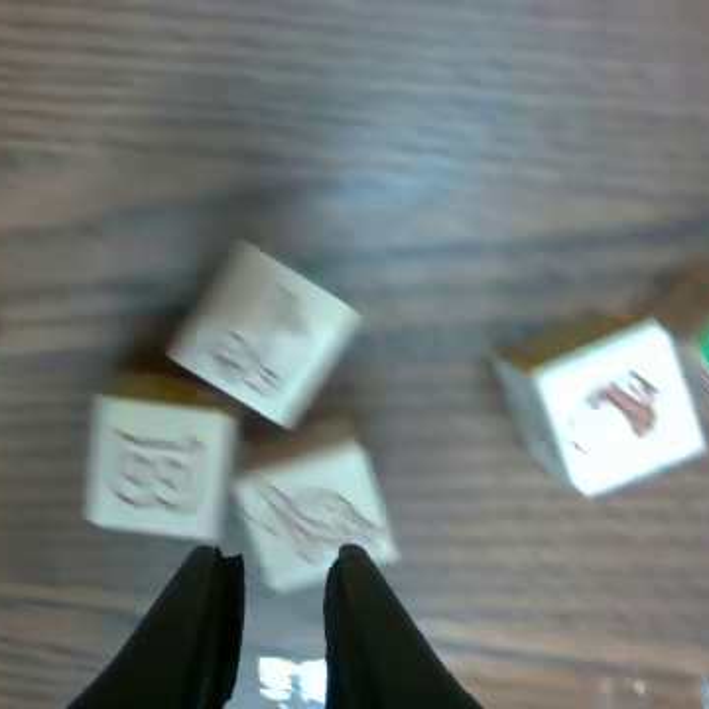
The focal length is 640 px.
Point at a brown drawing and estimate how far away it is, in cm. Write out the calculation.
Position in the image: (156, 471)
Edges: (118, 468), (200, 475)
Size in pixels = sqrt((200 - 118)^2 + (475 - 468)^2) = 82 px
Physical size ≈ 1.8 cm
Depth = focal length * physical size / size in pixels = 640 * 1.8 / 82 = 14.0 cm
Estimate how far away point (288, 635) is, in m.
0.183
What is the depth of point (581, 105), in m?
0.157
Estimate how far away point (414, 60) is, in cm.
15.7
